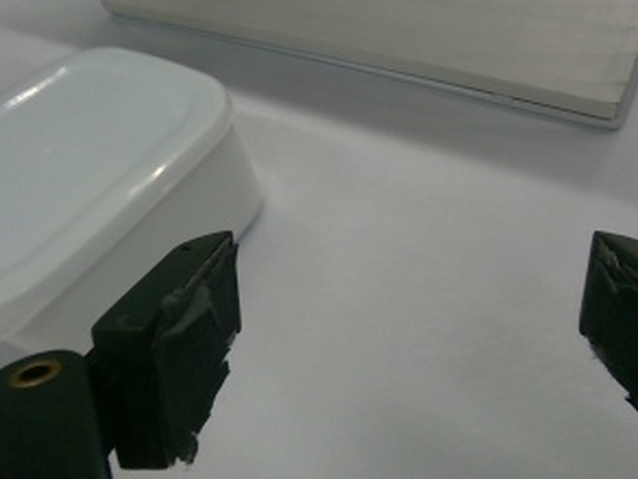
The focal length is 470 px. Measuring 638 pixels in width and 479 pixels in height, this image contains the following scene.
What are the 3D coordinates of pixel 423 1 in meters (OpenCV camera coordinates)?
(0.067, -0.154, 0.296)

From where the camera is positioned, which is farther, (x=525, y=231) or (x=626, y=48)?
(x=626, y=48)

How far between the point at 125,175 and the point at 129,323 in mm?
114

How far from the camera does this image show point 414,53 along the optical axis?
0.867 ft

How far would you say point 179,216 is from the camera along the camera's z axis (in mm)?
191

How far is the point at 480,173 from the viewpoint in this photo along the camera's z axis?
0.716 feet

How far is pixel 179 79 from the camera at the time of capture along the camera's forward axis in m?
0.20

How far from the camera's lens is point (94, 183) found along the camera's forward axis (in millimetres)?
174

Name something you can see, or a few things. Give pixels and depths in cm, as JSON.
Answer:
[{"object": "box", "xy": [59, 177], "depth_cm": 18.1}]

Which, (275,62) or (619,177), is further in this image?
(275,62)

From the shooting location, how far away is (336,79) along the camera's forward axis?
28.8cm

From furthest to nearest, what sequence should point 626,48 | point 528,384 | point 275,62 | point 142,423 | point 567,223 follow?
point 275,62
point 626,48
point 567,223
point 528,384
point 142,423

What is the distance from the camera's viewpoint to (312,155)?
253mm

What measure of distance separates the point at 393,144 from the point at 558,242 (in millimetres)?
97

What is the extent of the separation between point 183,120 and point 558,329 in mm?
160

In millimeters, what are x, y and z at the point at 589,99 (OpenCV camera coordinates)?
(130, -68, 214)

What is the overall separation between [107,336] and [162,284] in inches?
0.52

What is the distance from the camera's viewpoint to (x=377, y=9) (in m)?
0.30
